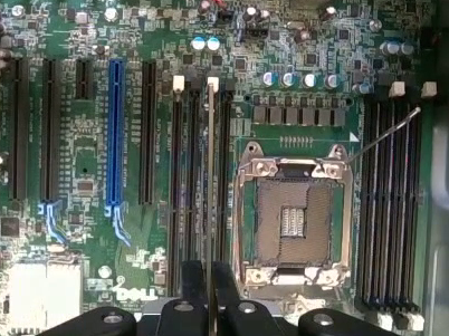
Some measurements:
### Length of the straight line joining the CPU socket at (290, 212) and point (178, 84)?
111 millimeters

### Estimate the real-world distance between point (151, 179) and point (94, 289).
81 millimeters

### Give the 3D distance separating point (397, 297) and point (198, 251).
136 millimeters

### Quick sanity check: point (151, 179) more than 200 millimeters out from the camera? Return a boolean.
true

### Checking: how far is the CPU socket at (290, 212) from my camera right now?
295 millimeters

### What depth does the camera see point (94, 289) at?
282 millimeters

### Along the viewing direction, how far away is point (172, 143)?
279 millimeters

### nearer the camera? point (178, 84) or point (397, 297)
point (178, 84)

